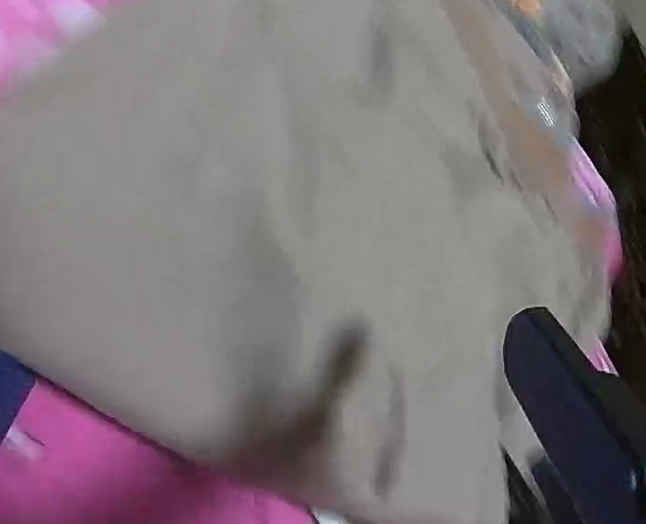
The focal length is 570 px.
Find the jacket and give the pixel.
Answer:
(261, 175)

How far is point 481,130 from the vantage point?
27.6cm

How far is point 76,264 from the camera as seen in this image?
10.7cm

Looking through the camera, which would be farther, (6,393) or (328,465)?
(328,465)

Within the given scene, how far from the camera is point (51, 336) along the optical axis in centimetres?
10.4

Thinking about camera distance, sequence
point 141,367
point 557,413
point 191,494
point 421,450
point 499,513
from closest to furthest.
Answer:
point 557,413, point 141,367, point 191,494, point 421,450, point 499,513

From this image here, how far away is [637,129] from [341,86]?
50.39 inches

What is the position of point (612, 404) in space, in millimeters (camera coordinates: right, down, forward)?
(47, 25, 82)

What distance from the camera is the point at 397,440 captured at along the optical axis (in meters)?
0.18

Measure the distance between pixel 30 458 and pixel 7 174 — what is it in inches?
2.42

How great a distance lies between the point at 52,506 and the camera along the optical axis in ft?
0.35

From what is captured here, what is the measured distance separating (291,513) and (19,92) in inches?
5.68

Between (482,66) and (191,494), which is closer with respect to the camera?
(191,494)

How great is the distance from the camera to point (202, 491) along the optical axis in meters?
0.14

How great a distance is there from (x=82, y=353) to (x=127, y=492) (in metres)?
0.04

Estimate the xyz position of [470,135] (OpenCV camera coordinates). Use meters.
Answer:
(0.071, -0.058, 0.261)

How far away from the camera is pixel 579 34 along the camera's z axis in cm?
104.1

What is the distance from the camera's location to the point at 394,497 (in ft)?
0.57
